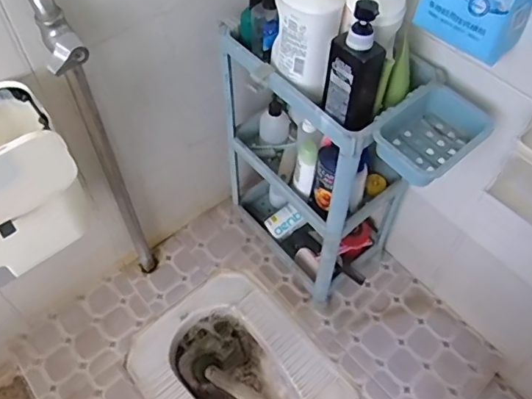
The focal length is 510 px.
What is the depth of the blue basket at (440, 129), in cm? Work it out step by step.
Endpoints: (390, 168), (469, 101)
Actual size ~ 16.5 cm
Size in the image = sqrt((469 - 390)**2 + (168 - 101)**2) = 104 px
Distance = focal length * actual size / size in the image = 510 * 16.5 / 104 = 80.9 cm
